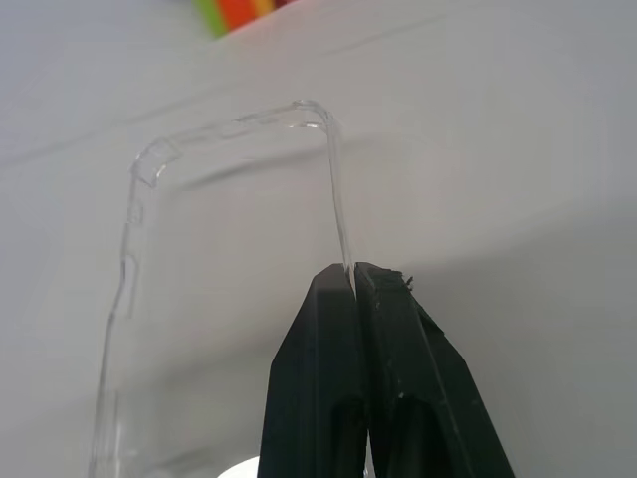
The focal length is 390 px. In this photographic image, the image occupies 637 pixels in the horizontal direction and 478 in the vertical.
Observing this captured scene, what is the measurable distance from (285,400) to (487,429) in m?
0.030

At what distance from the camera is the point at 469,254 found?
12.7 cm

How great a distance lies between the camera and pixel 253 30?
23.9cm

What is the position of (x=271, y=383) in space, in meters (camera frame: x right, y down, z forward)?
(-0.008, 0.023, 0.063)

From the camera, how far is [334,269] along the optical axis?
3.38 inches

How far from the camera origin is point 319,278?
0.082 m

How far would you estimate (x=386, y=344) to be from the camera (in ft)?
0.208

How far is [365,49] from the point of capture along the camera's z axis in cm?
20.1

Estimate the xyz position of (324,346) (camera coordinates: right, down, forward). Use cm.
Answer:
(0.1, 1.7, 6.3)

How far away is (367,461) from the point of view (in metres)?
0.066

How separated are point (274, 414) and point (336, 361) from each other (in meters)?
0.012

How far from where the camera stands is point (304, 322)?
71mm

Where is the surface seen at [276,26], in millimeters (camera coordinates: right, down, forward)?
(-25, -128, 234)

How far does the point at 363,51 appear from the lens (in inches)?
7.88
